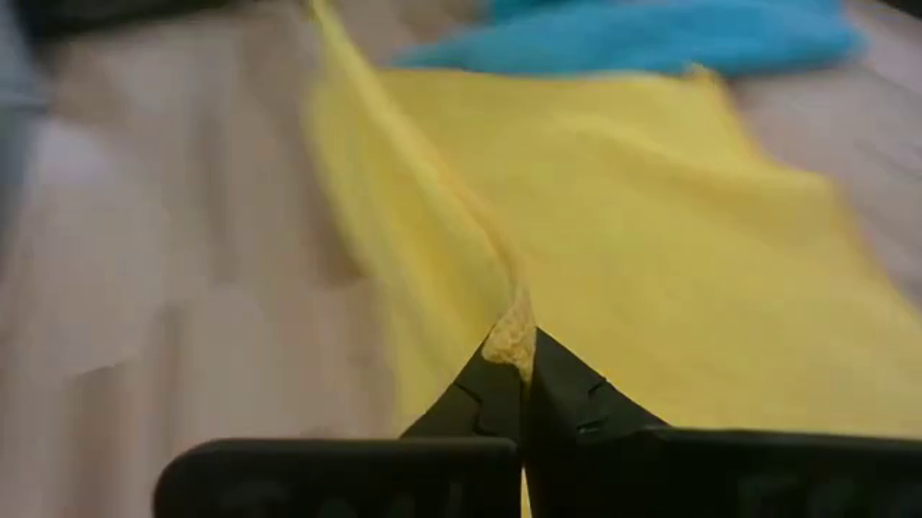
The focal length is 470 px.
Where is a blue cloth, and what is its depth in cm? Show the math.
Position in the image: (549, 36)
Edge pixels: (448, 38), (860, 38)
Size in pixels = 860 - 448 = 412 px
True size ≈ 31.8 cm
Depth = focal length · true size / size in pixels = 470 · 31.8 / 412 = 36.3 cm
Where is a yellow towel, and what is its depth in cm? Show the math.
Position in the image: (594, 187)
Edge pixels: (338, 217), (852, 222)
Size in pixels = √((852 - 338)² + (222 - 217)²) = 514 px
True size ≈ 30.0 cm
Depth = focal length · true size / size in pixels = 470 · 30.0 / 514 = 27.4 cm
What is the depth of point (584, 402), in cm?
6.8
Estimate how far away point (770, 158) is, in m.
0.30
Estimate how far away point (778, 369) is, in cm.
21.5
